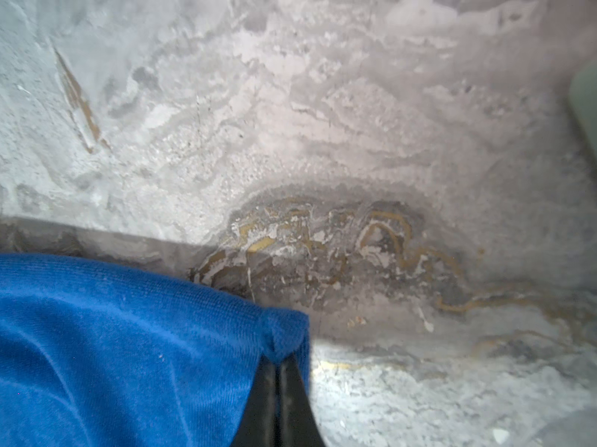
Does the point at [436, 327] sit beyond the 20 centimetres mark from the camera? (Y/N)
N

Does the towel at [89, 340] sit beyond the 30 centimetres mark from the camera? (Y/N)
N

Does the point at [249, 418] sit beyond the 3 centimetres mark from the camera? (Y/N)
Y

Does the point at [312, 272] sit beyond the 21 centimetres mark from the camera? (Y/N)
N

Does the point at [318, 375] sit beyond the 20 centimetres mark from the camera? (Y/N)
N

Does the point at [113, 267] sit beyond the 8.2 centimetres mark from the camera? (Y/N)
Y

